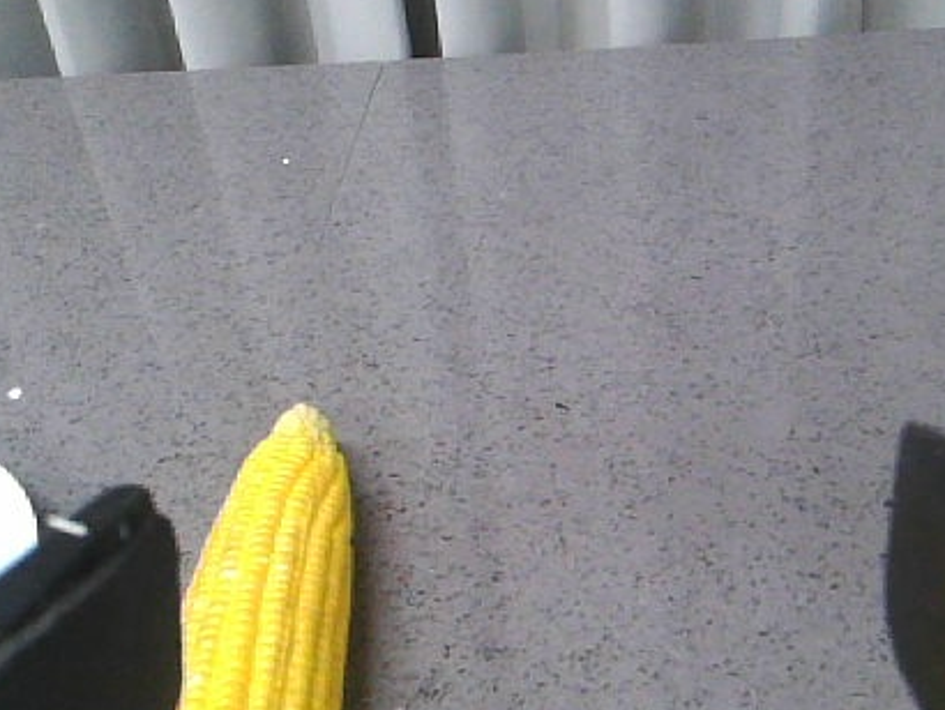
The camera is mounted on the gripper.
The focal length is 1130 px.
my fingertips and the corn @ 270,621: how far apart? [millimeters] The gap is 221 mm.
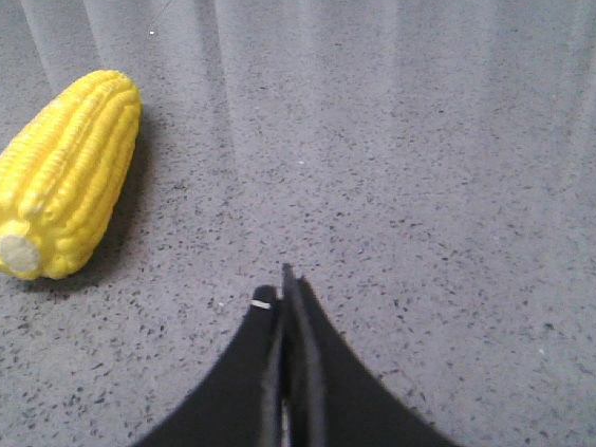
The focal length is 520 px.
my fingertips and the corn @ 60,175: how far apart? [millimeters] The gap is 127 mm.
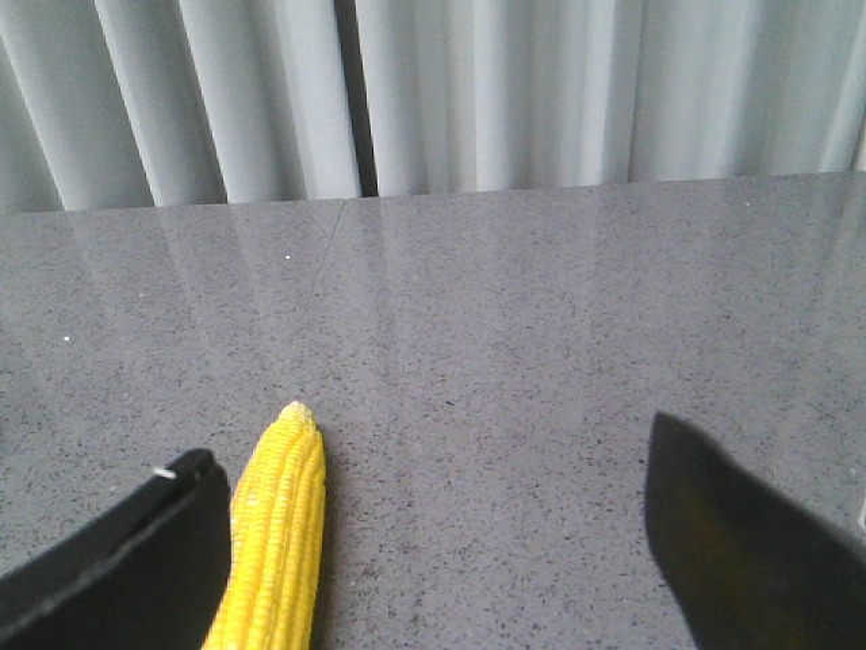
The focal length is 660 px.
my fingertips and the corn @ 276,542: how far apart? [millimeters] The gap is 215 mm.
